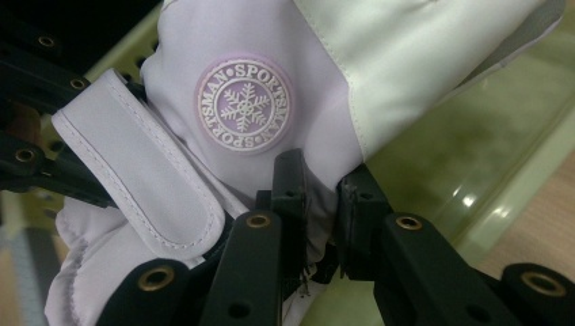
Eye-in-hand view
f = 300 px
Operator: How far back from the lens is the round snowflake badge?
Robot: ~8.7 cm
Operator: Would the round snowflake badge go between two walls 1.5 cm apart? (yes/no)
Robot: no
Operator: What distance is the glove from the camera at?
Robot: ~8.5 cm
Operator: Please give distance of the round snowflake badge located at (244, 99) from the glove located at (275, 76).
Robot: ~1.1 cm
